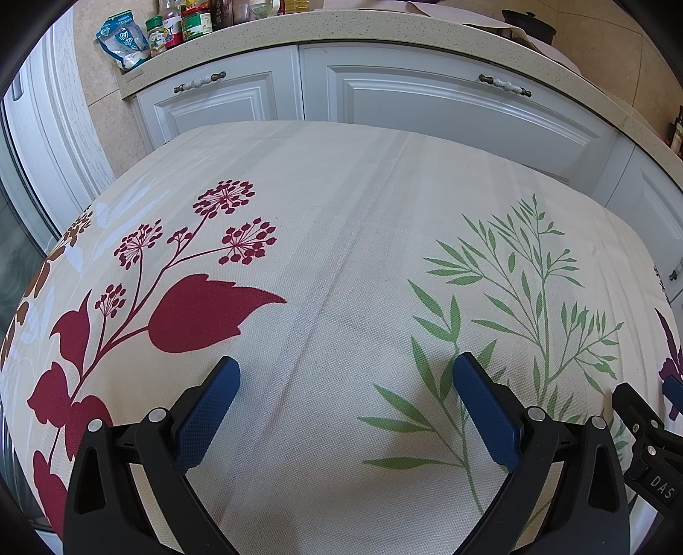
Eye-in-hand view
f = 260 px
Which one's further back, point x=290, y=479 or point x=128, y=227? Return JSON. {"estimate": "point x=128, y=227"}
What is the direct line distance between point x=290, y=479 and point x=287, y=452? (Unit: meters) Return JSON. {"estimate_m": 0.012}
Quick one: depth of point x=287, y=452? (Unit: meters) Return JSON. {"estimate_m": 0.088}
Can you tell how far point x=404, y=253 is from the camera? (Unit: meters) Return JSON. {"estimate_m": 0.149}
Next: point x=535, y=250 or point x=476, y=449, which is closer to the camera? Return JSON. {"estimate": "point x=476, y=449"}
